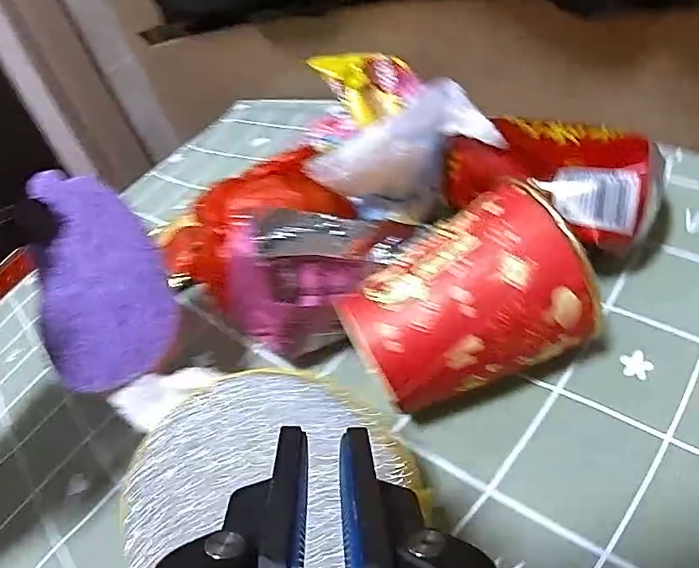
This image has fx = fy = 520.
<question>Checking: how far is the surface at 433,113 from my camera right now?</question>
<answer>Around 22.5 centimetres</answer>
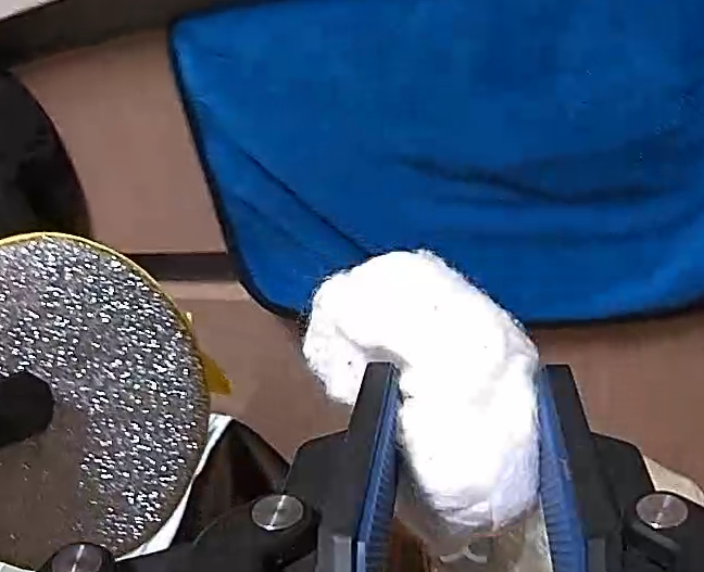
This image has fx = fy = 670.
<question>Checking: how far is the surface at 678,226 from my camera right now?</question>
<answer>Around 26.8 centimetres</answer>
